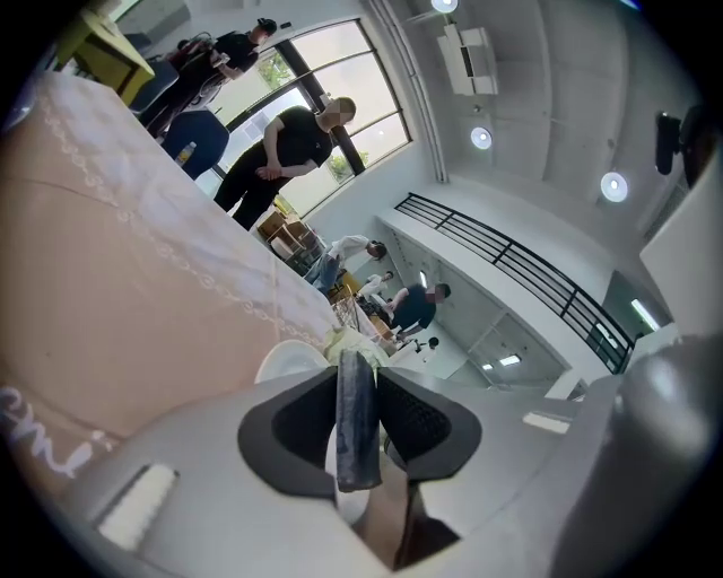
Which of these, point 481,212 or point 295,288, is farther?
point 481,212

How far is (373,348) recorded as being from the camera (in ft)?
0.73

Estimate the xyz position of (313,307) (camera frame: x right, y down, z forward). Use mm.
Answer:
(-99, 44, 343)

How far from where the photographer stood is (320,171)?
3.40 m

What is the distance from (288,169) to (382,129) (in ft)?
13.21

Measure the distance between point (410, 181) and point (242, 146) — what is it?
13.885ft

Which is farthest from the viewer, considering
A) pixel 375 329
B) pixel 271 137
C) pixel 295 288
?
pixel 375 329

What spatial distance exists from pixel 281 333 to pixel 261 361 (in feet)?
0.19

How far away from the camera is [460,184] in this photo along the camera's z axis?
13.269 feet

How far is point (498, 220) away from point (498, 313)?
2.01 metres

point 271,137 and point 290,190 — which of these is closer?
point 271,137

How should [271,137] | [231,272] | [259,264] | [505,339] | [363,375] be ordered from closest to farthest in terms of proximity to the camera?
[363,375] → [231,272] → [259,264] → [271,137] → [505,339]

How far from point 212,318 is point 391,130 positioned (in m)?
5.23

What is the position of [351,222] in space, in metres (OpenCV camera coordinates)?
(-0.249, -1.693, 4.372)

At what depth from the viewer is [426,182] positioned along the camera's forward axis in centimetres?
458.4

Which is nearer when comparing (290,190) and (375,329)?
(375,329)

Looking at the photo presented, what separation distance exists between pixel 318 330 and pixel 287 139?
46.92 inches

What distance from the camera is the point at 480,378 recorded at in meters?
4.00

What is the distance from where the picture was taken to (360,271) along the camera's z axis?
514.4cm

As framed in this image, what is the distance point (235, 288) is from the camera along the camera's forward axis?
0.550 ft

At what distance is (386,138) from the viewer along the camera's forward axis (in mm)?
3482

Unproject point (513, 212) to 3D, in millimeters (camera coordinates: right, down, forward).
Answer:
(3398, -1648, 2879)

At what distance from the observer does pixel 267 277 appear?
0.831 feet
